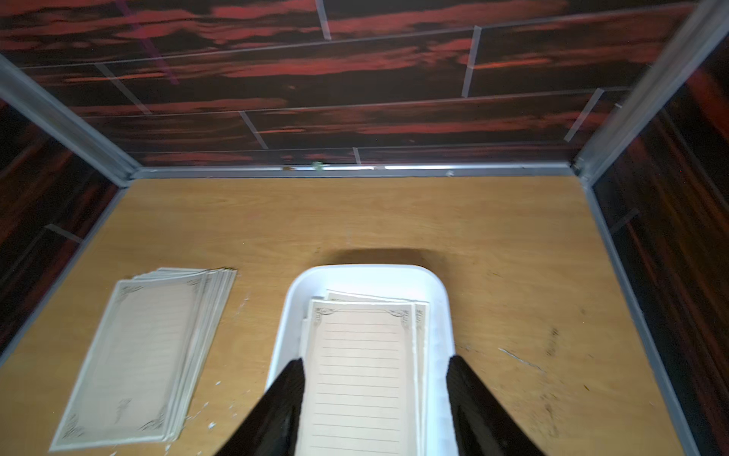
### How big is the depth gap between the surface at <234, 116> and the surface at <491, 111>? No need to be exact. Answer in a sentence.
The distance from the camera to the surface at <234, 116> exceeds that to the surface at <491, 111> by 8cm.

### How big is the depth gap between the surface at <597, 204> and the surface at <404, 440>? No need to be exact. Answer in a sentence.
The distance from the camera to the surface at <597, 204> exceeds that to the surface at <404, 440> by 15cm.

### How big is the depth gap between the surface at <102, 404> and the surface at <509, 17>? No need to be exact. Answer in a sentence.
The distance from the camera to the surface at <102, 404> exceeds that to the surface at <509, 17> by 8cm.

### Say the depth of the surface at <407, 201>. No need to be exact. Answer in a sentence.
The camera sees the surface at <407, 201> at a depth of 55cm.

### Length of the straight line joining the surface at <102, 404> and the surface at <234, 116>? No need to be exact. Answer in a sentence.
The real-world distance between the surface at <102, 404> and the surface at <234, 116> is approximately 53cm.

